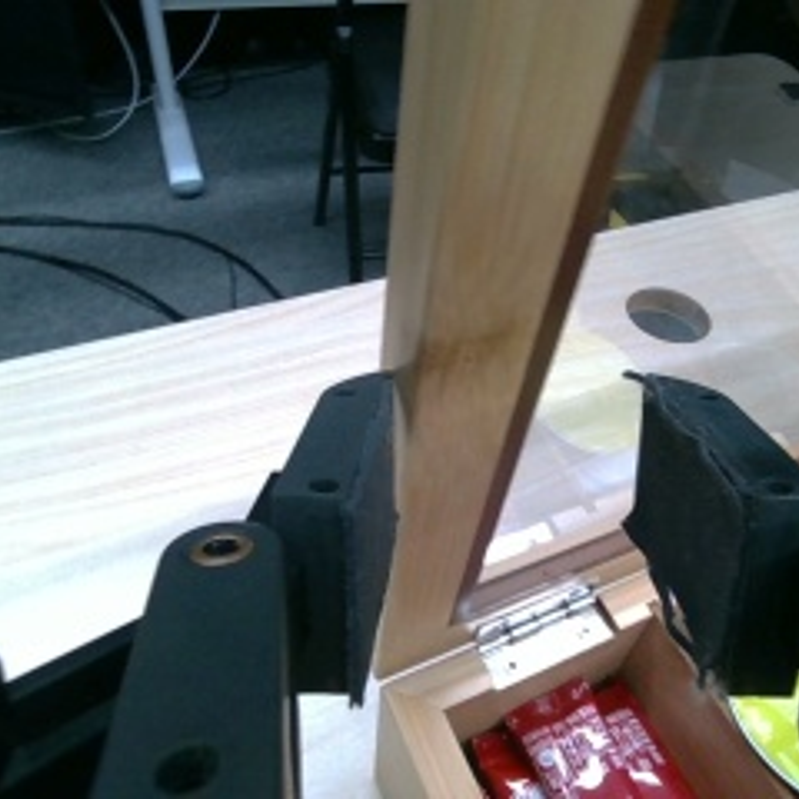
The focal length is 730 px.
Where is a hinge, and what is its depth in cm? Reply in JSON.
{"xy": [554, 627], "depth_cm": 19.9}
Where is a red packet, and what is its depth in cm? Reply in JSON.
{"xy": [647, 760], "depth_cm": 19.9}
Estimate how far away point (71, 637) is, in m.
0.255
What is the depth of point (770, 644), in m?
0.078
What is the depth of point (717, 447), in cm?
8.4
